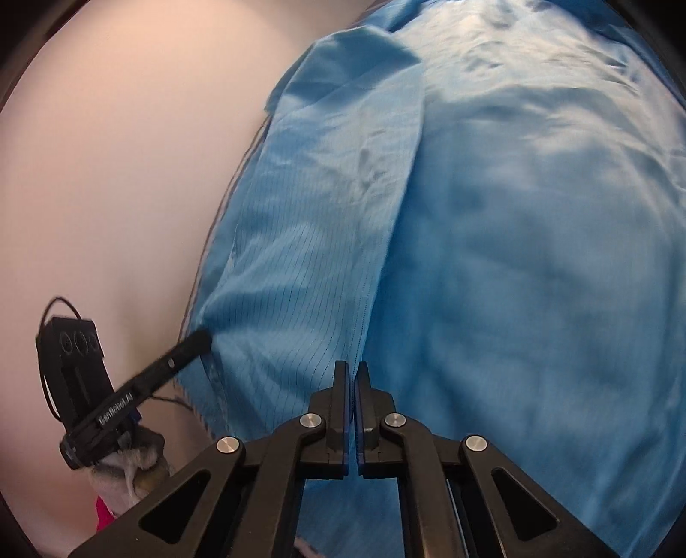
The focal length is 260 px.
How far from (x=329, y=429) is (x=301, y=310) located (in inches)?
3.49

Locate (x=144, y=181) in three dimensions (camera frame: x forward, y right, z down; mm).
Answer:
(304, -298, -174)

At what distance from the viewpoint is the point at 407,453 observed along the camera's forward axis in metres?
0.063

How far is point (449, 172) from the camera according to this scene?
5.80 inches

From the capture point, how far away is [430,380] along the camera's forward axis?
0.125 metres

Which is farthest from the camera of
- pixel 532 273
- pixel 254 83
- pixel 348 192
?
pixel 254 83

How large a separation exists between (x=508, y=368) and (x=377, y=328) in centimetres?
7.5

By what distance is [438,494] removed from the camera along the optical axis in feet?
0.150

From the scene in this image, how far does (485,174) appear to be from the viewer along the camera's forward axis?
132 millimetres

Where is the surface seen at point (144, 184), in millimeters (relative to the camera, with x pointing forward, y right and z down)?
(305, -298, -170)

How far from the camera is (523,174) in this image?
0.118 m

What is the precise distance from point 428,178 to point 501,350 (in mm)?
112

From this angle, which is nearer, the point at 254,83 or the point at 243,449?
the point at 243,449

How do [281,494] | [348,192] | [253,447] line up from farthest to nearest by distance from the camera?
[348,192]
[253,447]
[281,494]

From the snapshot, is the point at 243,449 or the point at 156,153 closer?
the point at 243,449

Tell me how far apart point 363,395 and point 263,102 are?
1.709 feet

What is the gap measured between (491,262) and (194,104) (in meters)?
0.483

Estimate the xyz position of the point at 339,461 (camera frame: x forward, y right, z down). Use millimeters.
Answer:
(66, 0, 47)

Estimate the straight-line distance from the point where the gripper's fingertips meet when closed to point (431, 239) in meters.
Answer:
0.088

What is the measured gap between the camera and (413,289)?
0.146 metres

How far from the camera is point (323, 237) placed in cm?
17.1

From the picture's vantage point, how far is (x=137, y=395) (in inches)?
6.43

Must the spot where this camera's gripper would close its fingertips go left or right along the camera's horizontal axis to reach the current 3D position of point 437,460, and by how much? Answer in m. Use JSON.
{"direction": "right", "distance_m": 0.025}

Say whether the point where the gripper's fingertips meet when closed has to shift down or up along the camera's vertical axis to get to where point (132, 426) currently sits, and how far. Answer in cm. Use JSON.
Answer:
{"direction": "down", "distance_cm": 6.7}

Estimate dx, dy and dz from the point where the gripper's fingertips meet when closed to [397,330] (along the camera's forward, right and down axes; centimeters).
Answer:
(1.5, 3.1, -1.7)

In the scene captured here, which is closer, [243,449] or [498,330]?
[243,449]

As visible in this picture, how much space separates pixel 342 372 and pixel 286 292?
0.071 metres
